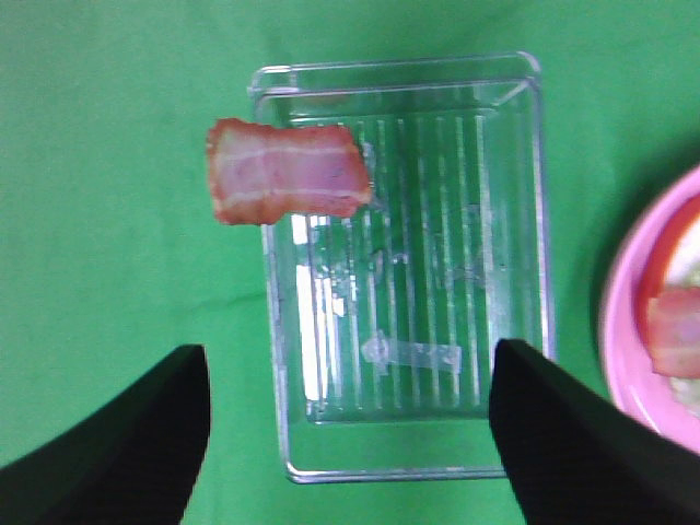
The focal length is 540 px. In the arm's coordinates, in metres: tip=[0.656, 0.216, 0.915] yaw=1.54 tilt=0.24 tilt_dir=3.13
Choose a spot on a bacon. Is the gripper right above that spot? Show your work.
Bacon: at (270, 172)
Where the gripper would land: (342, 255)
Offset right in the image: about -0.035 m
Offset up in the image: about 0.046 m
Image right, in the arm's axes = (cos(yaw), sin(yaw)) = (cos(1.54), sin(1.54)) = (0.031, 1.000)
Image up, in the arm's axes = (-sin(yaw), cos(yaw)) = (-1.000, 0.031)
Move = offset right * image right + offset up * image up = -0.035 * (0.031, 1.000) + 0.046 * (-1.000, 0.031) = (-0.047, -0.034) m
New position = tip + move = (0.656, 0.216) + (-0.047, -0.034) = (0.609, 0.182) m
Distance to move = sqrt((-0.047)^2 + (-0.034)^2) = 0.058 m
Lined up (within 0.02 m)? 0.058 >= 0.02, so no
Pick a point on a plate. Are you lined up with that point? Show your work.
Plate: at (640, 393)
Where the gripper would land: (342, 255)
Offset right in the image: about 0.161 m
Offset up in the image: about -0.068 m
Image right, in the arm's axes = (cos(yaw), sin(yaw)) = (cos(1.54), sin(1.54)) = (0.031, 1.000)
Image up, in the arm's axes = (-sin(yaw), cos(yaw)) = (-1.000, 0.031)
Move = offset right * image right + offset up * image up = 0.161 * (0.031, 1.000) + (-0.068) * (-1.000, 0.031) = (0.073, 0.159) m
New position = tip + move = (0.656, 0.216) + (0.073, 0.159) = (0.729, 0.375) m
Distance to move = sqrt(0.073^2 + 0.159^2) = 0.175 m
Lined up (within 0.02 m)? 0.175 >= 0.02, so no
